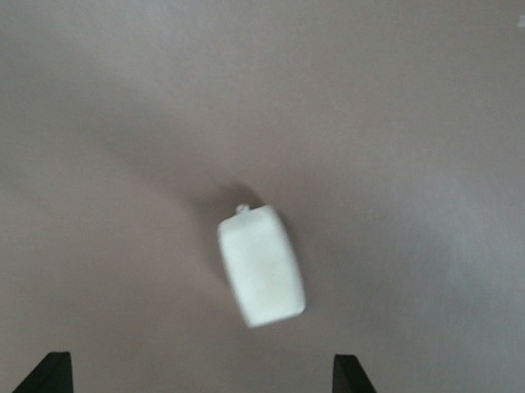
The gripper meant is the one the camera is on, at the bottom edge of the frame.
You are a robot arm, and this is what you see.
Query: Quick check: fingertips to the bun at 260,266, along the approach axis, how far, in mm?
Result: 87 millimetres
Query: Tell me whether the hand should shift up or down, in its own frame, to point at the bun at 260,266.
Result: Up
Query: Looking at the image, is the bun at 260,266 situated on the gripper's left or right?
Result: Right
